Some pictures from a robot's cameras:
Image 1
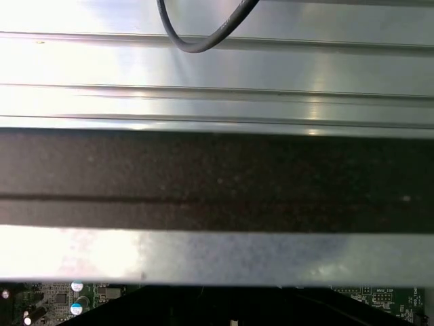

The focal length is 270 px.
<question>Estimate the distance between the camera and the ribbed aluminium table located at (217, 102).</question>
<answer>229 mm.</answer>
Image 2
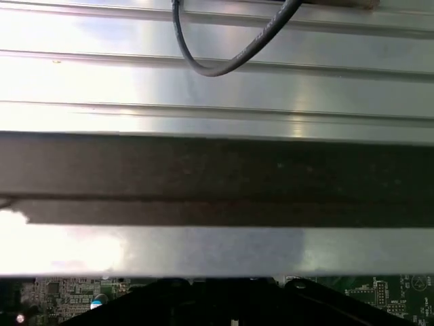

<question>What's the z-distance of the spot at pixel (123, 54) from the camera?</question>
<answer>219 mm.</answer>
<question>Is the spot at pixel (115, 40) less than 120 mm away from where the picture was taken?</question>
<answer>Nope.</answer>
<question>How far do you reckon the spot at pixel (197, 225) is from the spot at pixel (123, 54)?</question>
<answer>219 mm.</answer>
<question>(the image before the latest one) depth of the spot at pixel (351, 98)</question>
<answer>230 mm.</answer>
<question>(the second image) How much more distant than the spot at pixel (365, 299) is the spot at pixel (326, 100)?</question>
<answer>51 mm.</answer>
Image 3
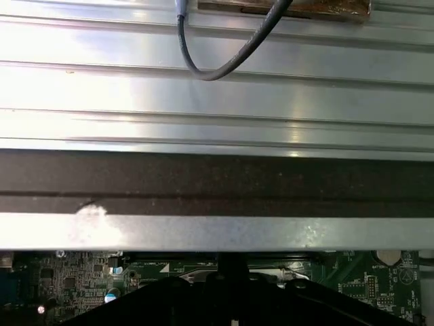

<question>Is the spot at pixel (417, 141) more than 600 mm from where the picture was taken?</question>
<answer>Nope.</answer>
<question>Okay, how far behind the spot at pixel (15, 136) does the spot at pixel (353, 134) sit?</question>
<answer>35 mm.</answer>
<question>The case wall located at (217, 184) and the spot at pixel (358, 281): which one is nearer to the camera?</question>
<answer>The case wall located at (217, 184).</answer>
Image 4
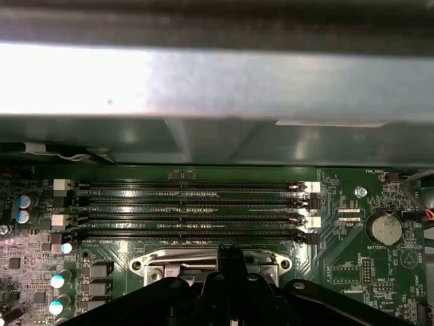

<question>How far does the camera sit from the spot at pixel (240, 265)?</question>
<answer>129 mm.</answer>
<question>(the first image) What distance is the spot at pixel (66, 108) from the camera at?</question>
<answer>224 mm.</answer>
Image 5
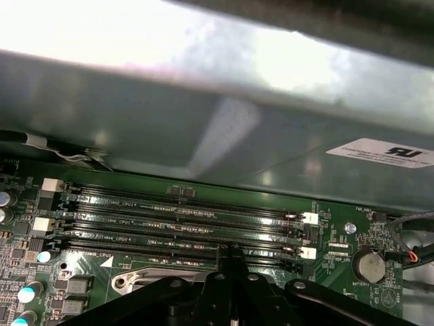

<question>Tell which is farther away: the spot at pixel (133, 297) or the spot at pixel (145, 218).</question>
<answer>The spot at pixel (145, 218).</answer>
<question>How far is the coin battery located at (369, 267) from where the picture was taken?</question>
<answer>180 mm.</answer>
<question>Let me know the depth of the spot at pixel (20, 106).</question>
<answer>87 mm.</answer>
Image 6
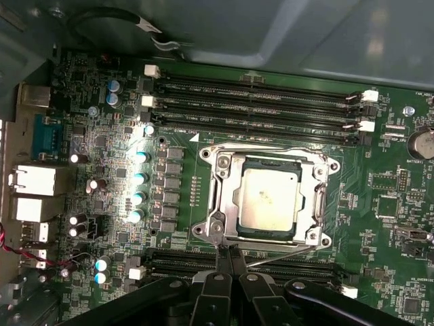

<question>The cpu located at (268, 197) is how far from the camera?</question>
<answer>191 mm.</answer>
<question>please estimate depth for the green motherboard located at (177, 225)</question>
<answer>197 mm.</answer>
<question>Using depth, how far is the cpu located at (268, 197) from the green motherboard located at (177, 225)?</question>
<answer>69 mm.</answer>
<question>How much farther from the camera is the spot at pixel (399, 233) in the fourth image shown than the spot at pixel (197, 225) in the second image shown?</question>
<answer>135 mm.</answer>
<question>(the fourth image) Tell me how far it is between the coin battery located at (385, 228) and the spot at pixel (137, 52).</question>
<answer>196 mm.</answer>
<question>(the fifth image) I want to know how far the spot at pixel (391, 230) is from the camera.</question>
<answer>190 mm.</answer>
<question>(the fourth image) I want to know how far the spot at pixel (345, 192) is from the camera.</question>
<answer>181 mm.</answer>
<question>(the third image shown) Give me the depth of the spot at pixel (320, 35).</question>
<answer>250 mm.</answer>
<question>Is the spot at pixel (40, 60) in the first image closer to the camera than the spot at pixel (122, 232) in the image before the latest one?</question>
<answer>Nope.</answer>
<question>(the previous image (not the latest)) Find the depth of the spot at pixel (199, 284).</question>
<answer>108 mm.</answer>
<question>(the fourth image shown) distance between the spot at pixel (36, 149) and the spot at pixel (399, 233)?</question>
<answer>219 mm.</answer>
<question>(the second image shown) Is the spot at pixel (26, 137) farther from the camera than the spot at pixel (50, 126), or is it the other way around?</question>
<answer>The spot at pixel (50, 126).</answer>
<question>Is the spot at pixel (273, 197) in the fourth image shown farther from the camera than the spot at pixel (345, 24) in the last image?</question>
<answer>Yep.</answer>
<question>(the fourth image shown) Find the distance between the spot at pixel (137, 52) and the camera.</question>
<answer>25 mm.</answer>
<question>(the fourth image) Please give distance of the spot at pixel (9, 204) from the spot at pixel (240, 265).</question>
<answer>151 mm.</answer>
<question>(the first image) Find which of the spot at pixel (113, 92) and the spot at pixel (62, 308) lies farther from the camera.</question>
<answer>The spot at pixel (113, 92).</answer>
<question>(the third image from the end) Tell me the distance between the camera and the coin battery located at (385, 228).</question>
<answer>174 mm.</answer>
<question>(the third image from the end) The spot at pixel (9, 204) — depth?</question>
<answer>170 mm.</answer>
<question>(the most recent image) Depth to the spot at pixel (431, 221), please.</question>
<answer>205 mm.</answer>
